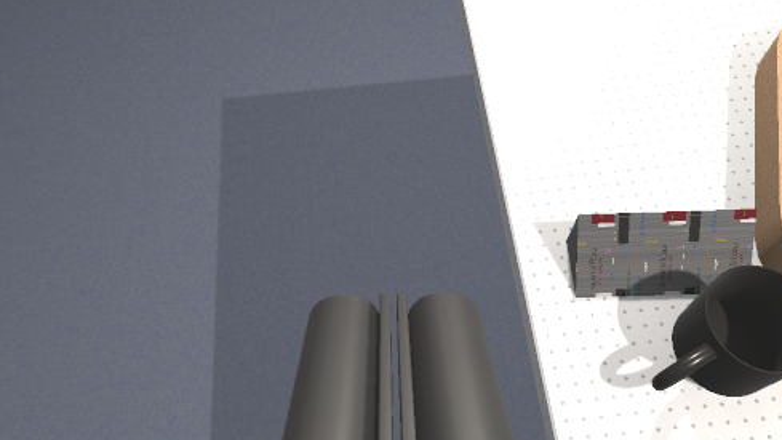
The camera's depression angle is 63 deg.
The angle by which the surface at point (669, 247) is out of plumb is 47 deg.
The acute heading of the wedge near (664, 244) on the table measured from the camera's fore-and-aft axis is 88 deg.
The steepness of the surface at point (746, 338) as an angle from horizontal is 0 deg.
